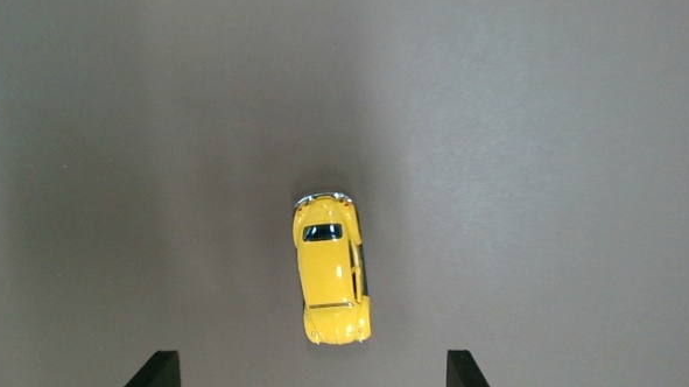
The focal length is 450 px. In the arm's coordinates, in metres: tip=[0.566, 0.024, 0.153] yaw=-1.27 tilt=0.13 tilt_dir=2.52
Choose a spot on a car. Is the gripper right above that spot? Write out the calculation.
Car: pixel (328, 238)
Where the gripper would land: (347, 250)
Error right in the picture: about -0.012 m
Error up in the picture: about 0.009 m
Picture right, in the arm's axes = (cos(yaw), sin(yaw)) = (cos(-1.27), sin(-1.27)) = (0.296, -0.955)
Picture up, in the arm's axes = (-sin(yaw), cos(yaw)) = (0.955, 0.296)
Move = error right * picture right + error up * picture up = -0.012 * (0.296, -0.955) + 0.009 * (0.955, 0.296) = (0.005, 0.014) m
Goal = tip + move = (0.566, 0.024) + (0.005, 0.014) = (0.571, 0.038) m
Distance to move = sqrt(0.005^2 + 0.014^2) = 0.015 m
Lined up (within 0.02 m)? 0.015 < 0.02, so yes
